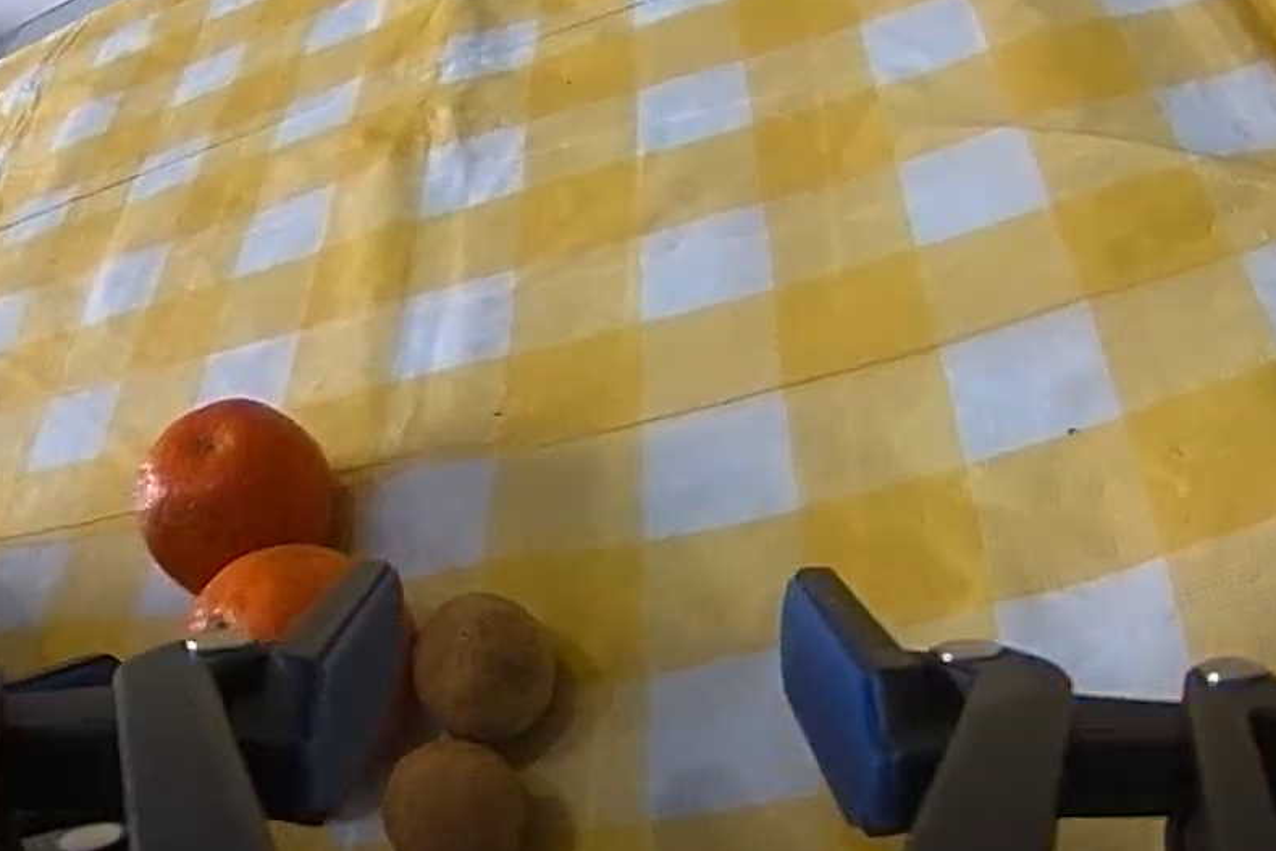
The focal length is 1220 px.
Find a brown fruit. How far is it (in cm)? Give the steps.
Position in the image: (483, 664)
Edge pixels: (466, 742), (503, 596)
Apparent span = √((503 - 466)² + (742 - 596)²) = 151 px
True span ≈ 2.7 cm
Distance = focal length · true span / apparent span = 1220 · 2.7 / 151 = 21.8 cm
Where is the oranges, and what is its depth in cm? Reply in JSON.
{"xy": [230, 488], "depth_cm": 23.8}
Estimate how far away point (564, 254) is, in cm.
29.3
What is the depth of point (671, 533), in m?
0.23
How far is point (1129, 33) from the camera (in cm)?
26.6
